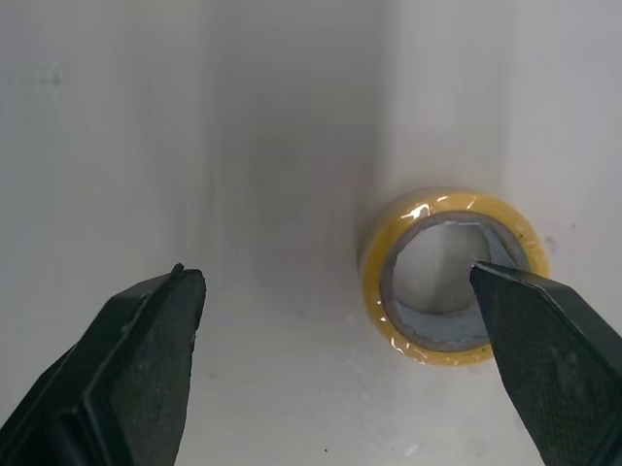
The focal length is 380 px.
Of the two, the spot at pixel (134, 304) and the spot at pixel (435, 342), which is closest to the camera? The spot at pixel (134, 304).
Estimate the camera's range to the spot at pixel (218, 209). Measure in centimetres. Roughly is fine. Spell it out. Ten centimetres.
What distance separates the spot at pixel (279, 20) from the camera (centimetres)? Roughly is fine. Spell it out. Nine centimetres.
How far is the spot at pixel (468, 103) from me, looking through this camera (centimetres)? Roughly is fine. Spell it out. Ten centimetres.
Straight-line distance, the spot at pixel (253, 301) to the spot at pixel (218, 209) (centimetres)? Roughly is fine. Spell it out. Three centimetres.
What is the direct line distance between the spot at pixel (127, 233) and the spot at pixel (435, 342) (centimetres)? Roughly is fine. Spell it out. Nine centimetres.
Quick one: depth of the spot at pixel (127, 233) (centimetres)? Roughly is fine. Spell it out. Eleven centimetres.
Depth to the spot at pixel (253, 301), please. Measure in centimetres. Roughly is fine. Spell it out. Eleven centimetres.
